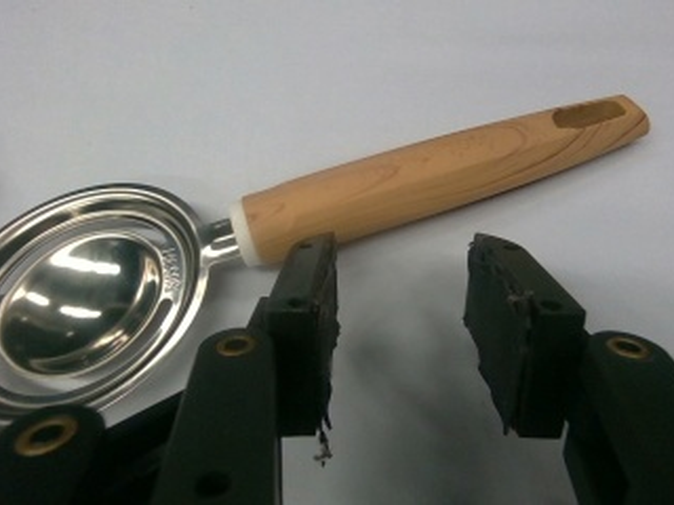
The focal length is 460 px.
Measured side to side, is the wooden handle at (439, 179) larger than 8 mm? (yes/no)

Yes

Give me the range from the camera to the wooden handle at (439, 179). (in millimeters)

Around 124 mm

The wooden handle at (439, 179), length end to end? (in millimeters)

Around 135 mm

